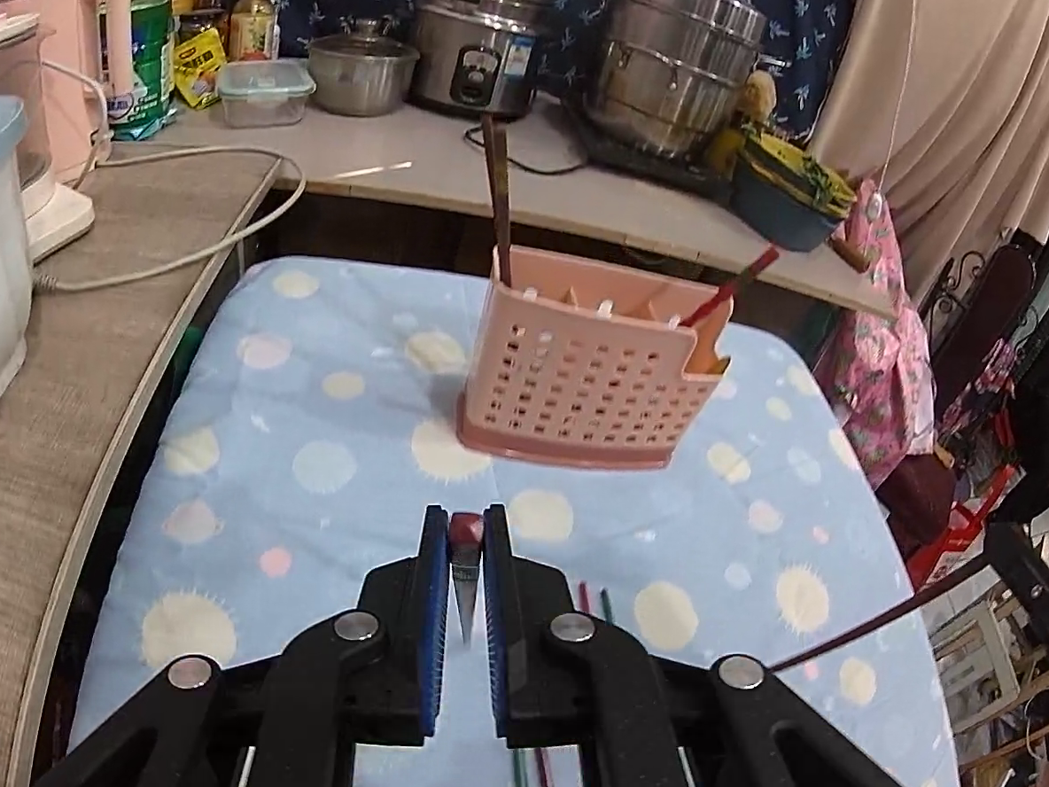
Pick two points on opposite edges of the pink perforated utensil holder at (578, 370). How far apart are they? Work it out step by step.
Actual size ≈ 15.9 cm
Edge pixels: (575, 466), (617, 267)
Size in the image = √((617 - 575)² + (466 - 267)²) = 203 px
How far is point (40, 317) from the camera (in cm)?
33.7
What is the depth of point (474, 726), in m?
0.272
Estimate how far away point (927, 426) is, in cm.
93.5
